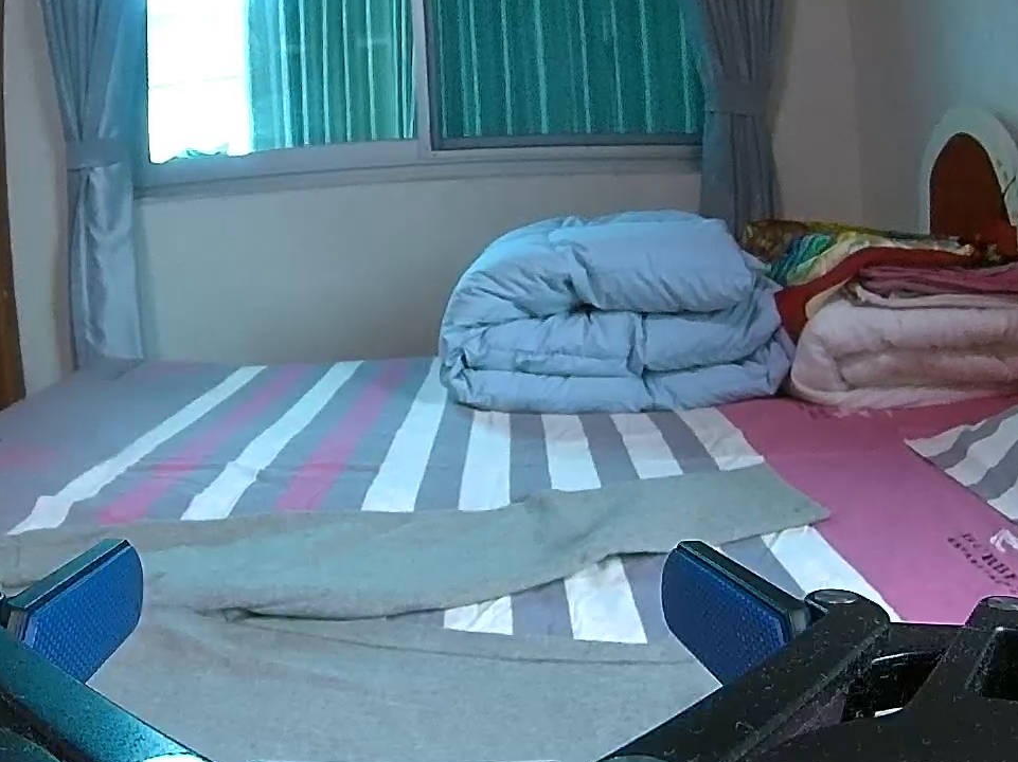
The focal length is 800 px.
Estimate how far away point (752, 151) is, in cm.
179.1
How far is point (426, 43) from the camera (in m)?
1.98
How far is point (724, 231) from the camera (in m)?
1.15
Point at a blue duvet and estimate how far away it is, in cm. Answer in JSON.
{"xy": [631, 310], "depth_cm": 114.1}
